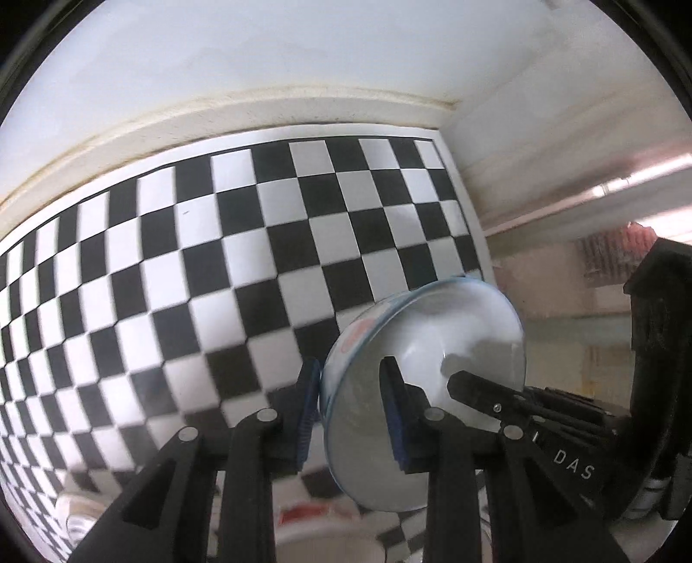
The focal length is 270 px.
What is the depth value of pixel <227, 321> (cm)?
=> Somewhere near 19.8 cm.
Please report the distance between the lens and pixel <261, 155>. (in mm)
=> Maybe 219 mm.
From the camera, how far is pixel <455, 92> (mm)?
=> About 223 mm.
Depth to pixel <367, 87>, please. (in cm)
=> 20.5 cm.
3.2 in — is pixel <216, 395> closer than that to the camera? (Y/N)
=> N
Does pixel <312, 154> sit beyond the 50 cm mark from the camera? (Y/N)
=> N
